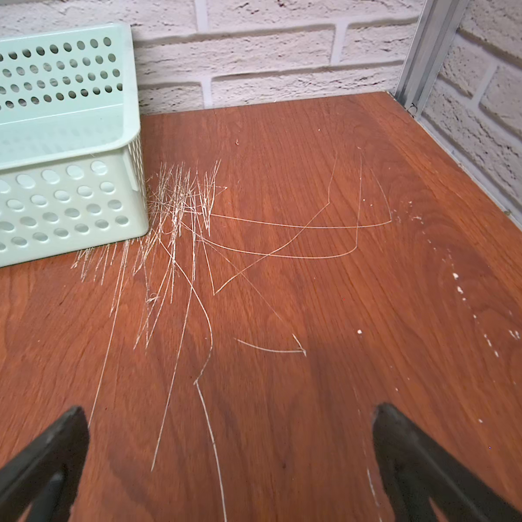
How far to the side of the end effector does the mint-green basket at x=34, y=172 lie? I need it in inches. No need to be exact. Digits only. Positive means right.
-5
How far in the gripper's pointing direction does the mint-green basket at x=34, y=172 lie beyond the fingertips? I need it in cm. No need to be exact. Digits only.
12
